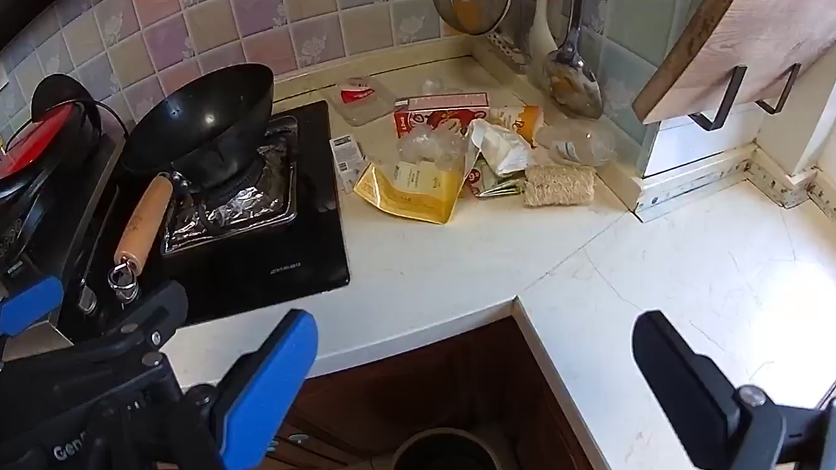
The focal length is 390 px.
- width of the beige sponge-like block: 1.8 inches
- the beige sponge-like block len: 3.1 inches
